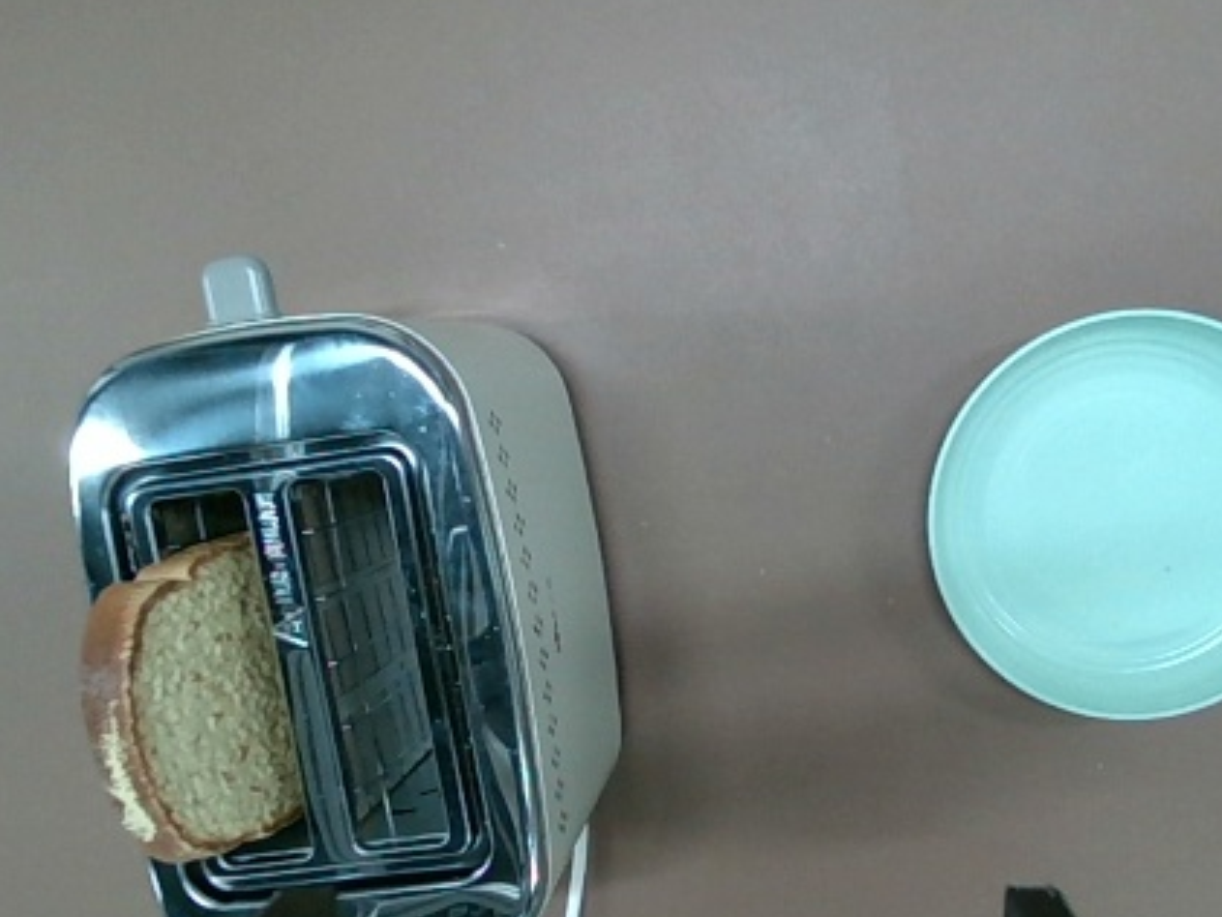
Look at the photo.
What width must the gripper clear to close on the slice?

~7.2 cm

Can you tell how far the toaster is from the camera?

~41.2 cm

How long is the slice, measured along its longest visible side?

~10.2 cm

